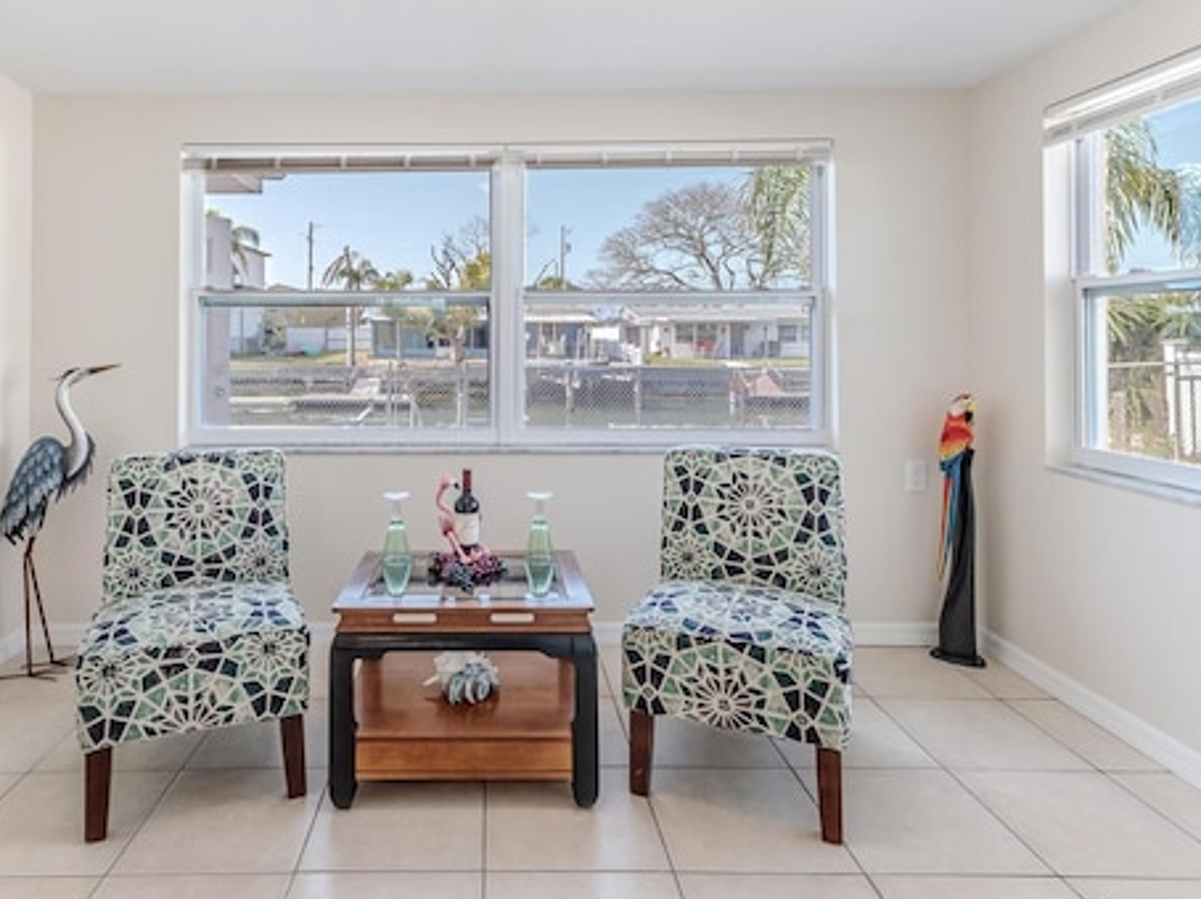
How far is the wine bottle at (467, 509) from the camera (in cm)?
274.0
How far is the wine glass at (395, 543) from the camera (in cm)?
258.0
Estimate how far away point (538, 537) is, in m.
2.57
